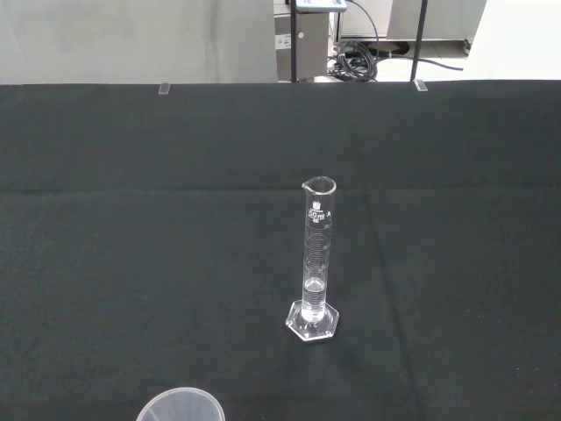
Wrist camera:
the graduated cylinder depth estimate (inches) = 21.3
